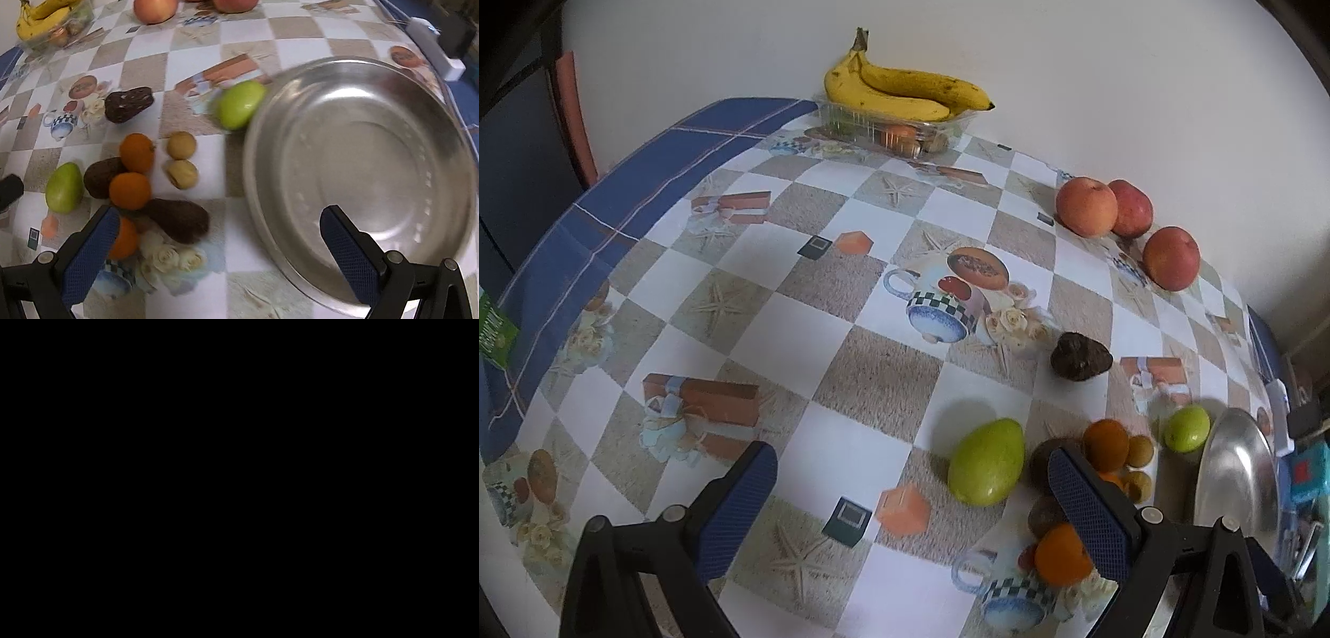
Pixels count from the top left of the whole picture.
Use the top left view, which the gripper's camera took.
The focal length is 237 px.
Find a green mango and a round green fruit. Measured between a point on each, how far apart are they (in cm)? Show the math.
Green mango: pixel (64, 188), depth ≈ 18.1 cm
Round green fruit: pixel (240, 104), depth ≈ 19.4 cm
Difference in the image plane ≈ 17.7 cm
Depth difference = 19.4 − 18.1 = 1.3 cm
Distance = √(difference in the image plane² + depth difference²) = √(17.7² + 1.3²) = 17.7 cm
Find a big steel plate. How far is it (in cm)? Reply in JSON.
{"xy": [366, 179], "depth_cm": 17.7}
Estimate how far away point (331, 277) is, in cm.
13.7
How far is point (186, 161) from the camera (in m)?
0.195
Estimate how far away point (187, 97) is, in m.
0.248
